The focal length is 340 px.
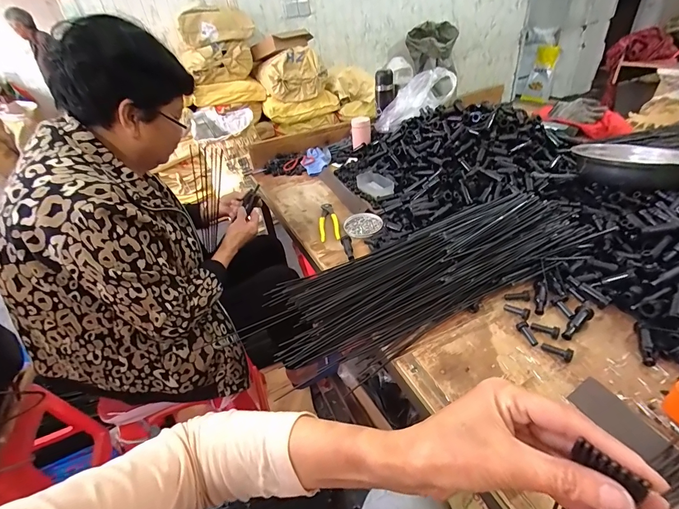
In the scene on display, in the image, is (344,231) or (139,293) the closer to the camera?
(139,293)

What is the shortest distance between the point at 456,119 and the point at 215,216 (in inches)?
28.11

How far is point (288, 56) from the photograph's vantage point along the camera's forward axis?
6.192 feet

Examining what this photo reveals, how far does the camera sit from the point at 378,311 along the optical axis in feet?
1.876

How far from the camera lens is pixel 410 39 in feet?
7.890

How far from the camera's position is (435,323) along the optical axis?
55.4 cm

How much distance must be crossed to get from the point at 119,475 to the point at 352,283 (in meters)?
0.415

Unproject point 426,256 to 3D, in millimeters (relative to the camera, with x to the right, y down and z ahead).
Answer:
(158, 4, 624)

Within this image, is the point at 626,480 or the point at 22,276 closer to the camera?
the point at 626,480

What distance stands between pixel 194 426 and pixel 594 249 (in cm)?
67.5

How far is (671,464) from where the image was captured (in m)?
0.344

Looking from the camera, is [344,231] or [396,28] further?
[396,28]

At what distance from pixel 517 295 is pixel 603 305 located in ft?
0.398

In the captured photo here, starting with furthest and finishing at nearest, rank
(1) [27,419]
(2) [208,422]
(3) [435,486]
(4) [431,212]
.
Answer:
1. (1) [27,419]
2. (4) [431,212]
3. (2) [208,422]
4. (3) [435,486]

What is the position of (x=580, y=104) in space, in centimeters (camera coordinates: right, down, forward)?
(76.6, -47.7, 109.1)

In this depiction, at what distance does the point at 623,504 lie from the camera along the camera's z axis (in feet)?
0.594

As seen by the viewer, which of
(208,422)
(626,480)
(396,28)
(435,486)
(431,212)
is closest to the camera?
(626,480)

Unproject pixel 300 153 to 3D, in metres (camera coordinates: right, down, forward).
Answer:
(-0.136, -0.347, 1.183)

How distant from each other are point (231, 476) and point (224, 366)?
0.527 metres

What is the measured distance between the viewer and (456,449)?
0.716 ft

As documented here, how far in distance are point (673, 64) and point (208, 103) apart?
8.065 ft

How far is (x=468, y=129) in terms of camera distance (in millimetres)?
882

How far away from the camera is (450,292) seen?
56.6 centimetres
